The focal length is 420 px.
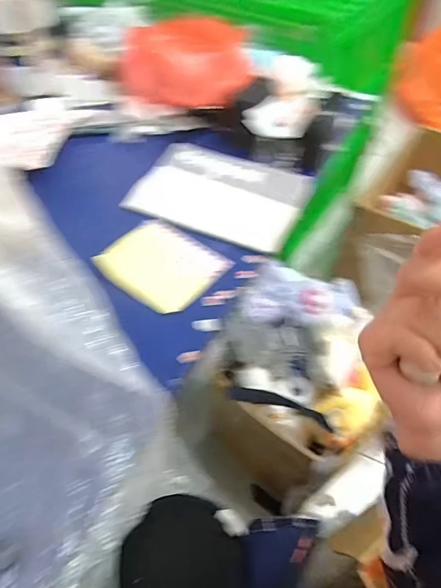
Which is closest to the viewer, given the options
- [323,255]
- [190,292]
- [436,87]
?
[190,292]

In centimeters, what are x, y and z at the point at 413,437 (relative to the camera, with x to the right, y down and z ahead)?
(11.9, 8.8, 26.1)

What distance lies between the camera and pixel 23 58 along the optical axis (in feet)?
2.21

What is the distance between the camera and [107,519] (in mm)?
317

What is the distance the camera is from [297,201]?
555 mm

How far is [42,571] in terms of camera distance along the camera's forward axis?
0.960 ft

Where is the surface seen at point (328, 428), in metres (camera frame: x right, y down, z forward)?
(0.172, 0.214, 0.675)

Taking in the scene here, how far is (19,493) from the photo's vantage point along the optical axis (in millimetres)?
324

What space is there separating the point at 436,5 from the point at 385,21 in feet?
5.06

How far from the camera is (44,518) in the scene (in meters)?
0.31

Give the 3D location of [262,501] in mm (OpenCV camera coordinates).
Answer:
(83, 409, 834)

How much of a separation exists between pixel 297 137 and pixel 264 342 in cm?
33.4

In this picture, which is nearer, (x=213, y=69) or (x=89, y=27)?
(x=213, y=69)

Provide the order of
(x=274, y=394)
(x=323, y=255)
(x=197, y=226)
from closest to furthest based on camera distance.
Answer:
(x=197, y=226) → (x=274, y=394) → (x=323, y=255)

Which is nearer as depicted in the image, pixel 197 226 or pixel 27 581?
pixel 27 581

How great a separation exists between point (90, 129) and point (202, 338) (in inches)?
16.03

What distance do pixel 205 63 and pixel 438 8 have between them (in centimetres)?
217.1

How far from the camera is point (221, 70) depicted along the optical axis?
0.65m

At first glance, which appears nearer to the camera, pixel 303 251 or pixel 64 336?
pixel 64 336

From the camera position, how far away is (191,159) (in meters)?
0.60

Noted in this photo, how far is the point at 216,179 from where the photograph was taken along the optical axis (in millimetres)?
574

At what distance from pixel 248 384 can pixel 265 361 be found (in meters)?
0.05

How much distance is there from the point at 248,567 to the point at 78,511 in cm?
20.6
